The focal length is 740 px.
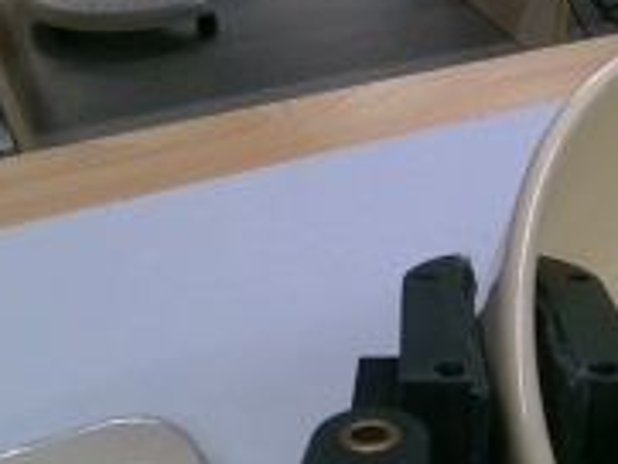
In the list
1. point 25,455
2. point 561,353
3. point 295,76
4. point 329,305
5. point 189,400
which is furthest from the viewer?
point 295,76

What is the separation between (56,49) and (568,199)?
5.899 ft

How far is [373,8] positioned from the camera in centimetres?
189.6

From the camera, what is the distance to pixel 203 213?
36.6 cm

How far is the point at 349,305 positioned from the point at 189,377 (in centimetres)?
7.1

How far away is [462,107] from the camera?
0.466m

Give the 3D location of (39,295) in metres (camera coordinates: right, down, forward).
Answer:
(-0.112, 0.027, 0.329)

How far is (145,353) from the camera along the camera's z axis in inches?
11.78

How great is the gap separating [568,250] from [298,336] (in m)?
0.171

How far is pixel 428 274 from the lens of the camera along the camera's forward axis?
0.332 feet

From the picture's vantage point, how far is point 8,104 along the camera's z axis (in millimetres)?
1339

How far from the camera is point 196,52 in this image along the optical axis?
5.721 feet

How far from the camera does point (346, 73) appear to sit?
164.3 centimetres

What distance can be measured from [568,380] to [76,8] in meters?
1.750

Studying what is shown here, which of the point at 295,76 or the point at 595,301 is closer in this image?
the point at 595,301

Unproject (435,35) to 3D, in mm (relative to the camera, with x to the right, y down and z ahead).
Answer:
(305, -467, 1763)

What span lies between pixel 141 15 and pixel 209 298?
1483mm

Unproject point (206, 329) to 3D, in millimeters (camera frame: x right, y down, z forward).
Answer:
(-40, 40, 307)

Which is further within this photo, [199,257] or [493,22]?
[493,22]

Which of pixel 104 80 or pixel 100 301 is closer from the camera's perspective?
pixel 100 301

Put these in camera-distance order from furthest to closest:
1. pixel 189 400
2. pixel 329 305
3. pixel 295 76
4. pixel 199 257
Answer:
pixel 295 76 > pixel 199 257 > pixel 329 305 > pixel 189 400

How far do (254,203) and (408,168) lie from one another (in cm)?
8.1

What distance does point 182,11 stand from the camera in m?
1.717
